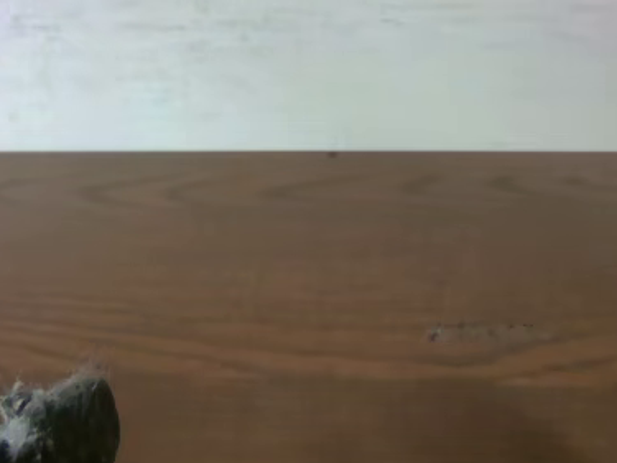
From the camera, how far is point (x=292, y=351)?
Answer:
35.4 cm
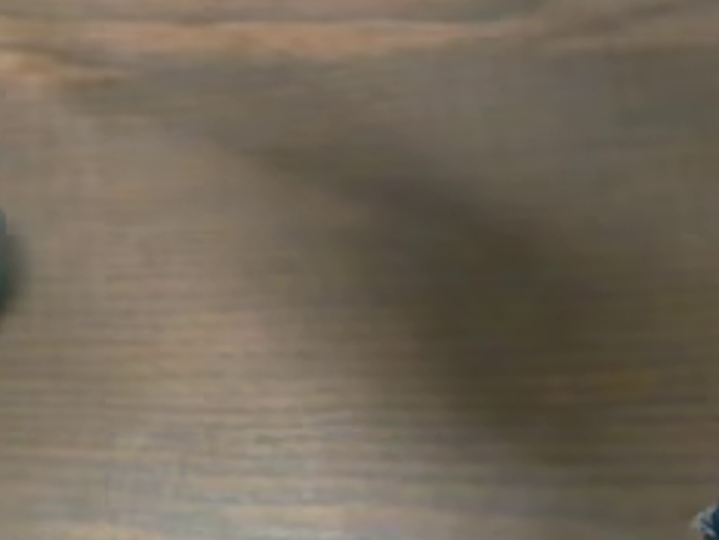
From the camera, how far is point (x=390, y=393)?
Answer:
30.9 cm
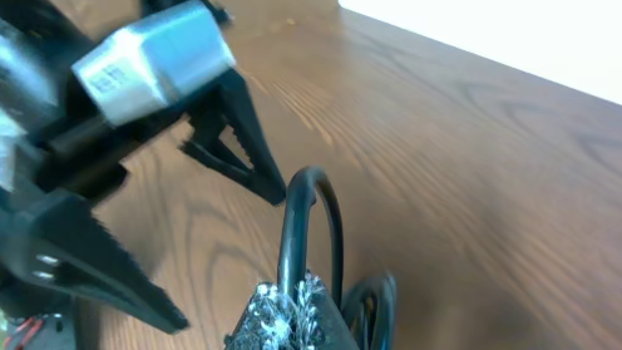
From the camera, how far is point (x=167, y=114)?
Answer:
19.9 cm
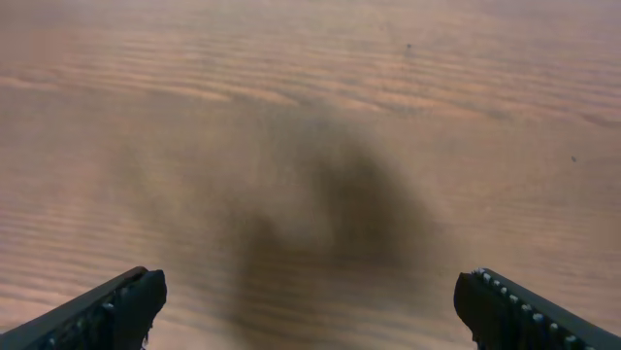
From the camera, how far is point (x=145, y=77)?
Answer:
29.8 cm
